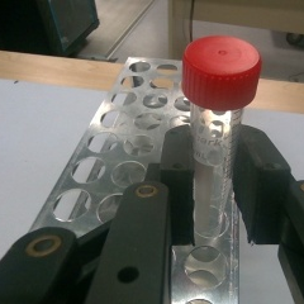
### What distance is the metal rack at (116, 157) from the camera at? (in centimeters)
17.1 centimeters

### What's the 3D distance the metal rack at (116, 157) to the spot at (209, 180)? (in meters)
0.089 meters

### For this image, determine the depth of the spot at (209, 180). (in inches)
3.6 inches

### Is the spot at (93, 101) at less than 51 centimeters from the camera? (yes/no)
Yes

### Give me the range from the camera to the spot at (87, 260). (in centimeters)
7.0 centimeters

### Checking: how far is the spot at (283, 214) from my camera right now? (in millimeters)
74 millimeters

